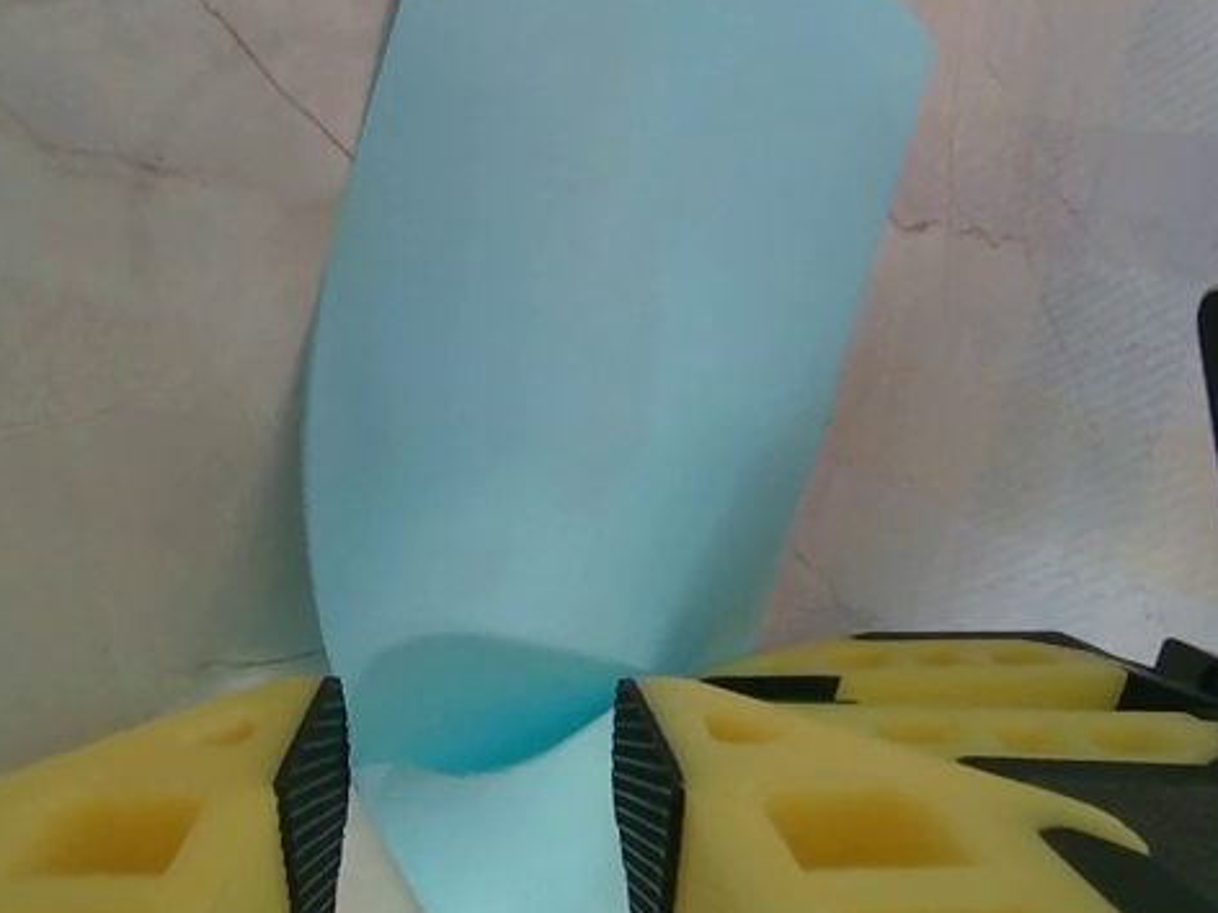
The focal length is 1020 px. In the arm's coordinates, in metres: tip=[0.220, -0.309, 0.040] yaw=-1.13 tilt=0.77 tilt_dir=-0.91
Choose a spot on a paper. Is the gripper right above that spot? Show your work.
Paper: pixel (643, 117)
Going straight down, the gripper lands at: (336, 632)
Error right in the image ≈ 0.045 m
Error up in the image ≈ 0.051 m
Image right, in the arm's axes = (cos(yaw), sin(yaw)) = (cos(-1.13), sin(-1.13)) = (0.427, -0.904)
Image up, in the arm's axes = (-sin(yaw), cos(yaw)) = (0.904, 0.427)
Move = error right × image right + error up × image up = 0.045 × (0.427, -0.904) + 0.051 × (0.904, 0.427) = (0.065, -0.019) m
Target = tip + move = (0.220, -0.309) + (0.065, -0.019) = (0.285, -0.328) m
Length of the move = √(0.065² + (-0.019)²) = 0.068 m
Lined up (within 0.02 m)? 0.068 ≥ 0.02, so no
